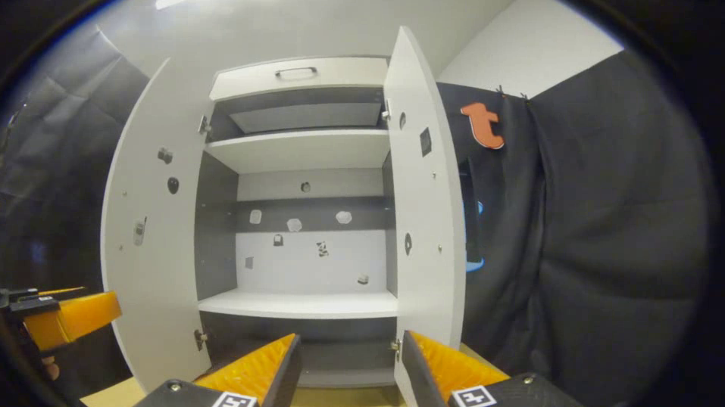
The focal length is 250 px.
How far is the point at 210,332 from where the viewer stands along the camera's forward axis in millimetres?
412

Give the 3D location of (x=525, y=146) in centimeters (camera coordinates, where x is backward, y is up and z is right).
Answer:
(-79.2, 28.6, 65.2)

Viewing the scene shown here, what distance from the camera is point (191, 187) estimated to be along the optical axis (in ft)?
1.469

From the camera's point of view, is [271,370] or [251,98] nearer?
[271,370]

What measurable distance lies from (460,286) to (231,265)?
666mm

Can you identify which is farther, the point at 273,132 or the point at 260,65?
the point at 273,132

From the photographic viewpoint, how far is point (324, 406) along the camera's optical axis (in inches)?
14.65

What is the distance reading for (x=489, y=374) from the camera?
76 mm

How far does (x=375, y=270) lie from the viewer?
28.15 inches

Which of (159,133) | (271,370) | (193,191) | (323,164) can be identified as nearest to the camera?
(271,370)

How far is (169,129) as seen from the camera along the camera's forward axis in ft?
1.160

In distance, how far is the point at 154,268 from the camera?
0.972ft

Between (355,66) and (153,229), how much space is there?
0.598m

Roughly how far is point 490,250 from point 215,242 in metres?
0.888

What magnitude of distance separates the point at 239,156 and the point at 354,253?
0.459 meters

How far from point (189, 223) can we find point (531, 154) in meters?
1.137

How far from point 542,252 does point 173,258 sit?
1.127 meters

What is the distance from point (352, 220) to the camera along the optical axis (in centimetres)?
73.6

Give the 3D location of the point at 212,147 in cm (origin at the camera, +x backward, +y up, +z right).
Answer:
(-48.9, 16.8, -35.3)

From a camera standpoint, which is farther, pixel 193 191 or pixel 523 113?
pixel 523 113

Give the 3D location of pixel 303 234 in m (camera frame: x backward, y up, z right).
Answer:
(-0.715, -0.107, -0.180)

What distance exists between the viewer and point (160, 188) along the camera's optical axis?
1.111 ft

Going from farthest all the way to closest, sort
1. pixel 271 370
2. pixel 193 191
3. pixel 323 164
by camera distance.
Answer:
pixel 323 164 → pixel 193 191 → pixel 271 370
